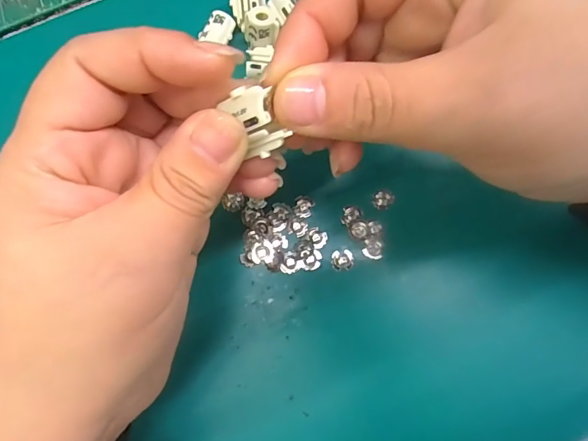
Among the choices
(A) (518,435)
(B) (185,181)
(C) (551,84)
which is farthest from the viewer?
(A) (518,435)

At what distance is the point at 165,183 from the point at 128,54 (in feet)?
0.113

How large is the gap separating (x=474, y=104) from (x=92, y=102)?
9.9cm

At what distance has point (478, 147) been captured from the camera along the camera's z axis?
107mm

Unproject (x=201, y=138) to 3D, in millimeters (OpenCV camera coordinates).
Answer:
(-25, -22, 116)

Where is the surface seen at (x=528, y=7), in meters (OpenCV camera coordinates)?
(0.057, -0.051, 0.100)

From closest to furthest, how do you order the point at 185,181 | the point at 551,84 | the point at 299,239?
the point at 551,84 → the point at 185,181 → the point at 299,239

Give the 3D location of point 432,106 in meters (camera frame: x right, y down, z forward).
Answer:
(0.035, -0.029, 0.105)

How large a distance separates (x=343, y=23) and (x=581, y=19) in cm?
5.8

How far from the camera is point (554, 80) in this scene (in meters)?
0.096

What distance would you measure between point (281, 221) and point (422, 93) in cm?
11.5

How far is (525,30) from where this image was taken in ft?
0.327

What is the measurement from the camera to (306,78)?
0.113 metres

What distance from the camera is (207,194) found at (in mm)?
124

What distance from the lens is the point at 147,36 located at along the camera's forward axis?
0.108 metres

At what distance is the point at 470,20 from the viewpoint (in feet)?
0.352

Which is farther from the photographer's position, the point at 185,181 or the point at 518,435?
the point at 518,435

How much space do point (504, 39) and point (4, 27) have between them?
0.255m

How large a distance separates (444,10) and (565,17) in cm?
2.9

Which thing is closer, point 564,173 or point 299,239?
point 564,173

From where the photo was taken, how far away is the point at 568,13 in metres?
0.098

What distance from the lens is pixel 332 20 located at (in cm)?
11.6
